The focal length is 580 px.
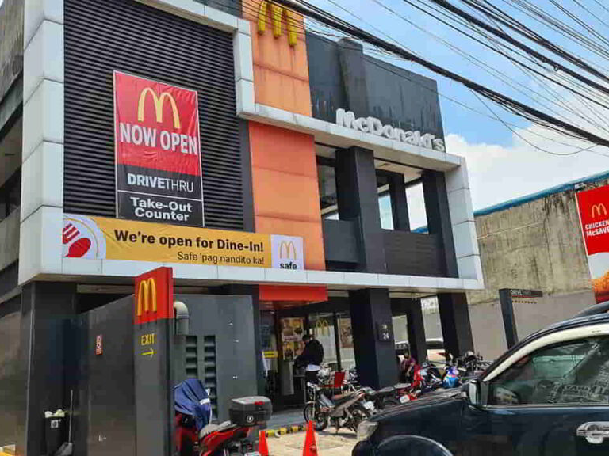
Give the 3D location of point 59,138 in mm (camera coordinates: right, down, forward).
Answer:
(-4719, -1731, 11203)

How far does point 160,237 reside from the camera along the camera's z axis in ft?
38.9

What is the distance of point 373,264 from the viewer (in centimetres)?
1592

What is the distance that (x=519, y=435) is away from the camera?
3604mm

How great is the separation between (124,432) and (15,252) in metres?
6.41

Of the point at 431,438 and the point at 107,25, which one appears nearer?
the point at 431,438

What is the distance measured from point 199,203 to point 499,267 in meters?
18.8

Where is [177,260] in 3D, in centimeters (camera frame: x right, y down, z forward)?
(-262, 68, 1197)

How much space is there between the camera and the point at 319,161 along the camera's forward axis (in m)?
17.3

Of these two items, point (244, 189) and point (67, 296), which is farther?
point (244, 189)

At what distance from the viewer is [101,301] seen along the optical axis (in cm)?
1341

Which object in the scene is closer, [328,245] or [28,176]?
[28,176]

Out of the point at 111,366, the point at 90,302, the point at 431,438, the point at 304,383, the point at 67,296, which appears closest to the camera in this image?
the point at 431,438

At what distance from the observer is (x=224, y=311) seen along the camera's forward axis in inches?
313

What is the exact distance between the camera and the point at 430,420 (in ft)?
13.5

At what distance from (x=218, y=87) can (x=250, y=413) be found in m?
9.99

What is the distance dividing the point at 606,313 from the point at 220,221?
33.5ft

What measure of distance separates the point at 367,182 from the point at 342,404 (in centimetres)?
727

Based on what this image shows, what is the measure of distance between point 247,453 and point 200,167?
27.9 feet

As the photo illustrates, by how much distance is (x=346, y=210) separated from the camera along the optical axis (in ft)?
53.9

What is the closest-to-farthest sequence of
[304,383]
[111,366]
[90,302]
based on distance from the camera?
1. [111,366]
2. [90,302]
3. [304,383]

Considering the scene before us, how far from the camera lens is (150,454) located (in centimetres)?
632

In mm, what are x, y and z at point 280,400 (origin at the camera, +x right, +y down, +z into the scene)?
(-676, 4850, 16256)
